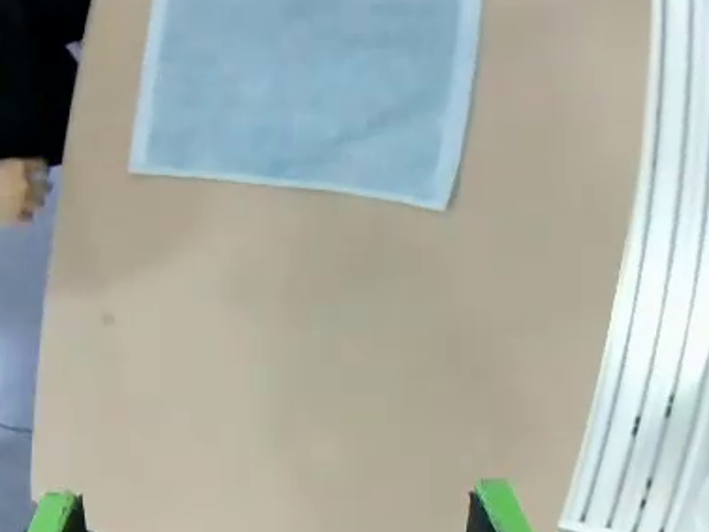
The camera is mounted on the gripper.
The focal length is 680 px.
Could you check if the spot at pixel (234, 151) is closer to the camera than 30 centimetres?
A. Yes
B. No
B

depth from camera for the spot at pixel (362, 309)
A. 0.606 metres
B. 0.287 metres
A

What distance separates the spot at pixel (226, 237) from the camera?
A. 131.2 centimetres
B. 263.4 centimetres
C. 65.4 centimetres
C

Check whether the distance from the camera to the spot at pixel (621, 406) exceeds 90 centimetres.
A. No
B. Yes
A

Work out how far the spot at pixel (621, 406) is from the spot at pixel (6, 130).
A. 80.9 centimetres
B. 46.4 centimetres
A

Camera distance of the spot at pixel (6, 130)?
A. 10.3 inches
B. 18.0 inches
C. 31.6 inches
C

